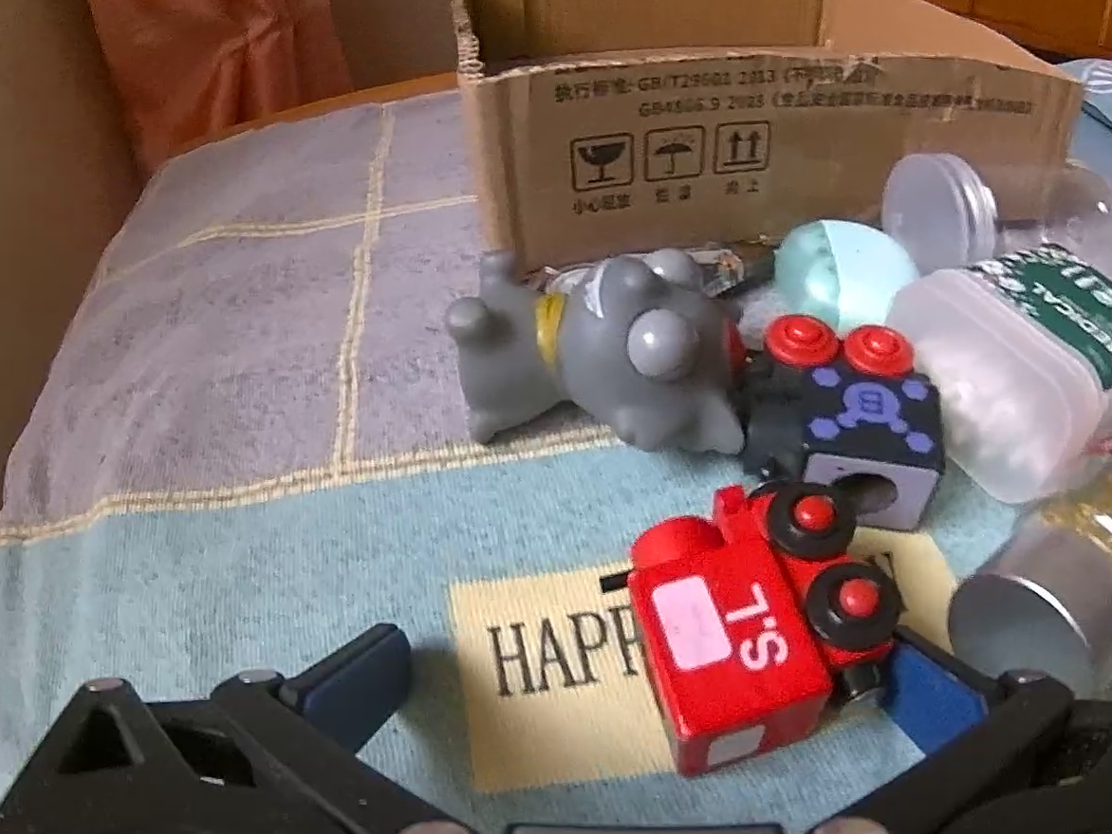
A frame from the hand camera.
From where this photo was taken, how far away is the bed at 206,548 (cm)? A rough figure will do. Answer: That's 16 centimeters.
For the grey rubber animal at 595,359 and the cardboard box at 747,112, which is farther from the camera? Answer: It's the cardboard box.
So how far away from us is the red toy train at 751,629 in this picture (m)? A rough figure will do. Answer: Somewhere near 0.13 meters.
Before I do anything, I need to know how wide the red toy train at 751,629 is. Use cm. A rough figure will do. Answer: Something like 5 centimeters.
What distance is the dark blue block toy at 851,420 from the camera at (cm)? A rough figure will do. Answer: Somewhere near 16 centimeters.
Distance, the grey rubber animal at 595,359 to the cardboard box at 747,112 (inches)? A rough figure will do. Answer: Around 4 inches, point to point.
